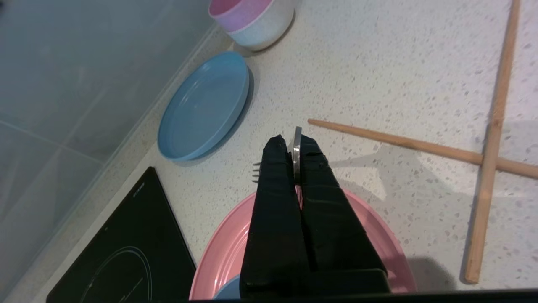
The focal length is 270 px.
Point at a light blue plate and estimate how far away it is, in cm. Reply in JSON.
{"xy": [206, 104], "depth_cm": 49.4}
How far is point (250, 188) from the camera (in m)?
0.333
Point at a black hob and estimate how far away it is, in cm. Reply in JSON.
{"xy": [133, 266], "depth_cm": 39.8}
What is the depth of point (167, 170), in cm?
48.2
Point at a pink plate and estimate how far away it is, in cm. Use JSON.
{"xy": [221, 262], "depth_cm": 28.5}
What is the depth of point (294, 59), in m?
0.397
